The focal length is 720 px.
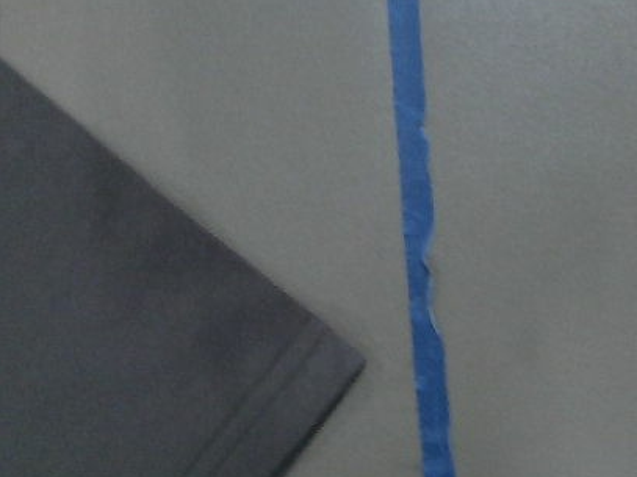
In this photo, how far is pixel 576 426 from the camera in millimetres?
217

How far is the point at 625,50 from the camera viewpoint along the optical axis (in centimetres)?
21.8

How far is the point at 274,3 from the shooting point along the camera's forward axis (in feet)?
0.785

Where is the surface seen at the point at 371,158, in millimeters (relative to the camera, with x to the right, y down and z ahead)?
(17, -26, 231)

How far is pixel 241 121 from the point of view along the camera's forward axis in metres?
0.240

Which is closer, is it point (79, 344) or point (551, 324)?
point (551, 324)

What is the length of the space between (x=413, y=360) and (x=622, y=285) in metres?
0.068

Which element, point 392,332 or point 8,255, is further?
point 8,255

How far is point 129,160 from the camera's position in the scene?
247mm

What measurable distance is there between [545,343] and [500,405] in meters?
0.024

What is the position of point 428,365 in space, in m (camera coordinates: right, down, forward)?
(0.034, 0.040, 0.226)

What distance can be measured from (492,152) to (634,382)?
83 millimetres

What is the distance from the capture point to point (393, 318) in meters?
0.228

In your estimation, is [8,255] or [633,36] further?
[8,255]

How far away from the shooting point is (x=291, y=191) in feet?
0.774

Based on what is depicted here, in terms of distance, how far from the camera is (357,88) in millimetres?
233

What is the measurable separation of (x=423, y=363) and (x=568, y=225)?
0.063 meters

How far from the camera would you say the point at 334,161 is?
0.767ft

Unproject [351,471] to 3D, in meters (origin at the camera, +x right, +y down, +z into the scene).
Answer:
(0.010, 0.074, 0.229)

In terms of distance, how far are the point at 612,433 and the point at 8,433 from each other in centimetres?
19.6

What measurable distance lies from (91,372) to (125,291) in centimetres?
2.9
